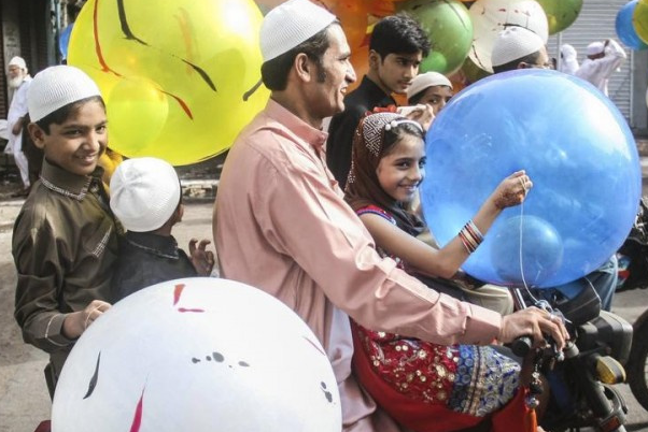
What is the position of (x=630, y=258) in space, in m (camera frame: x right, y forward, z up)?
(1.35, 3.66, -0.19)

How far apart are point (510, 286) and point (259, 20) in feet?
4.33

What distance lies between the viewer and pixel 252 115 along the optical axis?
2.88 m

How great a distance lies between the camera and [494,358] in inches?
84.9

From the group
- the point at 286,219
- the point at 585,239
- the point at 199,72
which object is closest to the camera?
the point at 286,219

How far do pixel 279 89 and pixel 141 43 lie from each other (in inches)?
34.7

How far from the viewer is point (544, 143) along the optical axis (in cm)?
214

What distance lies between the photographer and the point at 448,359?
2.08 m

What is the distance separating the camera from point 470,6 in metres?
5.17

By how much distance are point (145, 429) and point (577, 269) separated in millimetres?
1341

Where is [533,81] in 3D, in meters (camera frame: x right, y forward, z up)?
(0.58, 2.27, 0.37)

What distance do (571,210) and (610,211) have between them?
0.13m

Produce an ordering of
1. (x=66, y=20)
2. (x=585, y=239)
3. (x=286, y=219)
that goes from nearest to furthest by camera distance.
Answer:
1. (x=286, y=219)
2. (x=585, y=239)
3. (x=66, y=20)

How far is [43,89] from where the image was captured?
2396 millimetres

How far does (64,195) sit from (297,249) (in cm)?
93

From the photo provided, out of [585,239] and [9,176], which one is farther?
[9,176]

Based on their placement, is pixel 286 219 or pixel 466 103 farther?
pixel 466 103

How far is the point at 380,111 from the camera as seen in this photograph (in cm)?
273

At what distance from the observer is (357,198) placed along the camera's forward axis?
2.41 meters

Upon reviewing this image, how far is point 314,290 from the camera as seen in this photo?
1972 millimetres

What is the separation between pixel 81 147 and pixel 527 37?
2559mm

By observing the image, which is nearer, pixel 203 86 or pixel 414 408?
pixel 414 408

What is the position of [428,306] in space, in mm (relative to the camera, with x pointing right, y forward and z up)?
(232, 1840, -201)
